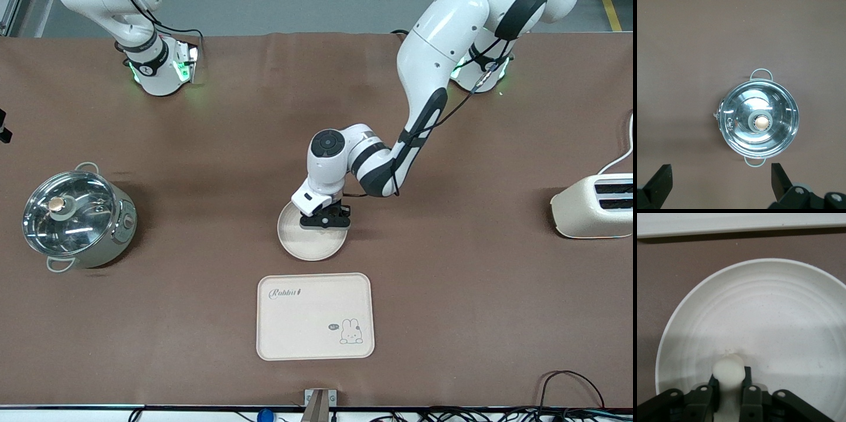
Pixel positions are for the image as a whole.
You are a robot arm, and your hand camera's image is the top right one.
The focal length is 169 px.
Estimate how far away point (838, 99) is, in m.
0.635
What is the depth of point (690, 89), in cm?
63.5
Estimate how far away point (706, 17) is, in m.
0.617
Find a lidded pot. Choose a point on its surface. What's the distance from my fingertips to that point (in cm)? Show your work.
Where the fingertips would meet: at (721, 166), depth ≈ 16.4 cm
Lidded pot: at (759, 121), depth ≈ 45.9 cm
Ahead = object depth − fingertip depth = 45.9 − 16.4 = 29.5 cm
Right of the fingertips ≈ 8.2 cm
Down from the fingertips ≈ -1.6 cm
Straight-line distance = √(ahead² + right² + down²) = √(29.5² + 8.2² + (-1.6)²) = 30.7 cm
